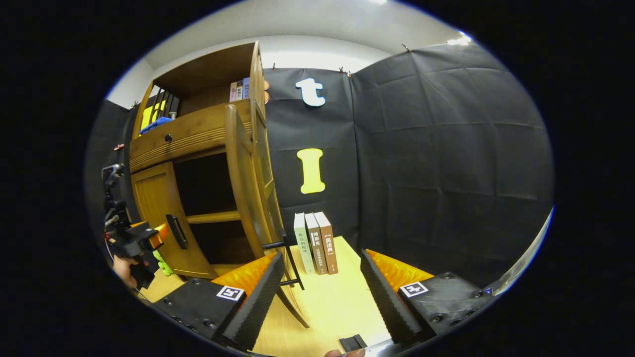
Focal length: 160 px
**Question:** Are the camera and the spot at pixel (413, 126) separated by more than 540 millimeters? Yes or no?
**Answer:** yes

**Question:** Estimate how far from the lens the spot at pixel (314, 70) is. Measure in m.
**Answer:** 0.994 meters

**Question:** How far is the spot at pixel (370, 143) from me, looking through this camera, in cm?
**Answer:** 99.9 centimeters

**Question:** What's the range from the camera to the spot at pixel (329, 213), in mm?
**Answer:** 1087 millimeters

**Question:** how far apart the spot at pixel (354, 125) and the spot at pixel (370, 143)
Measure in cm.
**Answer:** 22.7 centimeters

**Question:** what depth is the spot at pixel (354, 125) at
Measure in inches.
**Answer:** 43.4 inches

